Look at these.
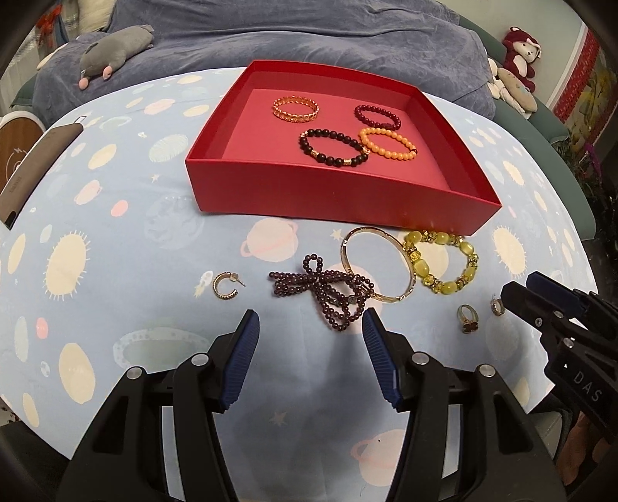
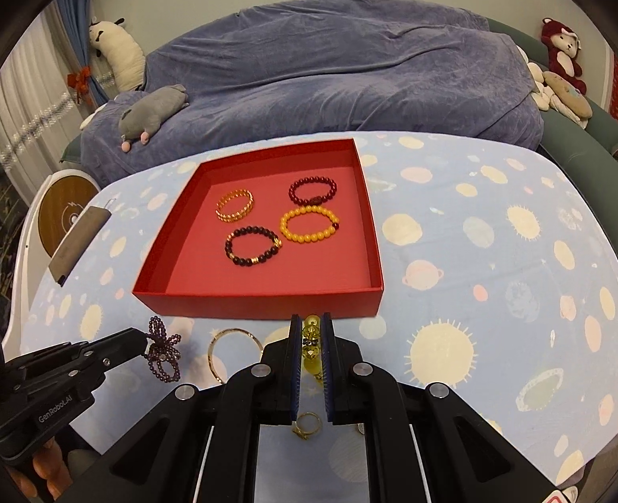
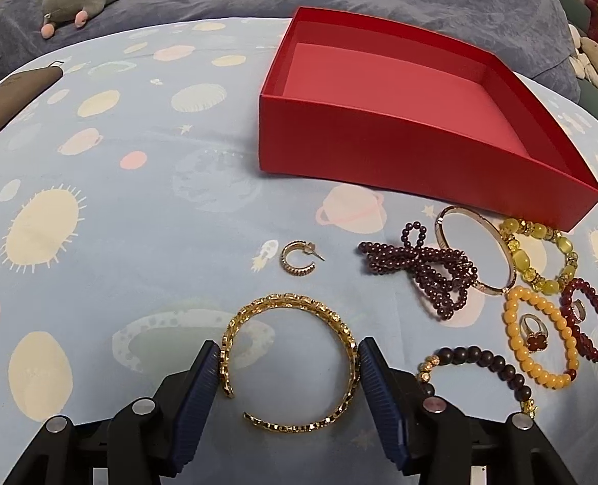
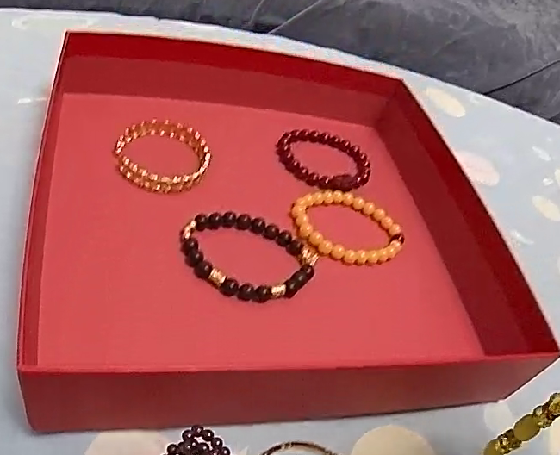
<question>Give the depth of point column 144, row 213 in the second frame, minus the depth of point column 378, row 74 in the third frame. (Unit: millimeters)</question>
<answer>107 millimetres</answer>
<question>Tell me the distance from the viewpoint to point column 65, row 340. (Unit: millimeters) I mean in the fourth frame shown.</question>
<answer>211 millimetres</answer>
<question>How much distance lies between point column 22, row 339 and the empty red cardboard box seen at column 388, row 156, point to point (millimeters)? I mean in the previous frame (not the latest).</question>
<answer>220 millimetres</answer>
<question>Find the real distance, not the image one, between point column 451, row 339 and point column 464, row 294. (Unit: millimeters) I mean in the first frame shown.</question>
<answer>43 millimetres</answer>
